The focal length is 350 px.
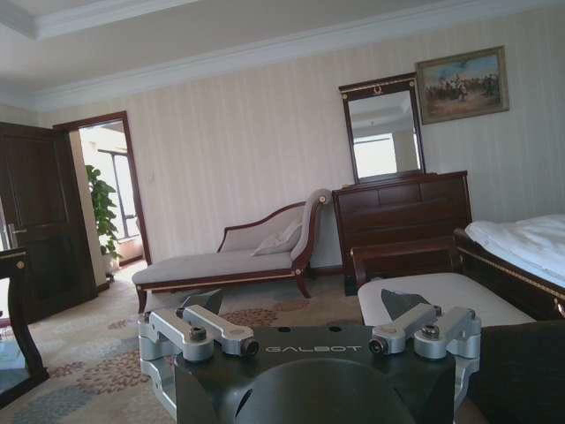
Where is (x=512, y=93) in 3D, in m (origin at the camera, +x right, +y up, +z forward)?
(2.178, 1.183, 3.297)

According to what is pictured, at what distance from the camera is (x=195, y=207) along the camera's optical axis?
3765 mm

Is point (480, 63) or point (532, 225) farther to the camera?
point (480, 63)

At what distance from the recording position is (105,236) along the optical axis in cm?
480.4

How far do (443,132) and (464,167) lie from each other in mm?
395

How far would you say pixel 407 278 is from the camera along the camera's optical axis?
5.153 feet

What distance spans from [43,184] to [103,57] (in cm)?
141.7

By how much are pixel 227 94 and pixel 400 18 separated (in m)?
1.865

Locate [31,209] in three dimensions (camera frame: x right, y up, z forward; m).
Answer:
(-2.460, 0.074, 3.378)

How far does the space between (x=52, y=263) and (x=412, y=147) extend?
12.563 feet

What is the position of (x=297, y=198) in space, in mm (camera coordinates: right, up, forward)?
(147, 197, 3634)

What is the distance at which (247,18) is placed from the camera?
3.111 m

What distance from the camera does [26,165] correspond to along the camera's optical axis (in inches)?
133.38

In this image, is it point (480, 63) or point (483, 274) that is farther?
point (480, 63)

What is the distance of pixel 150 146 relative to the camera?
3.778 m

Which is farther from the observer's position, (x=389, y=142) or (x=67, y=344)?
(x=389, y=142)

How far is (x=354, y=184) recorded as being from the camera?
3.509 metres

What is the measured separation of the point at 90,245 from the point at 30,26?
2291 mm

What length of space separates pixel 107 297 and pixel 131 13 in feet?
9.634

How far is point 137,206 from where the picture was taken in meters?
3.812

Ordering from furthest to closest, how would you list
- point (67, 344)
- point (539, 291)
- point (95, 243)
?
point (95, 243) → point (67, 344) → point (539, 291)

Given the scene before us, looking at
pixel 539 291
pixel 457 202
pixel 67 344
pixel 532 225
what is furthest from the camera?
pixel 457 202

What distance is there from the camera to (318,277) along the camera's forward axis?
3549 millimetres
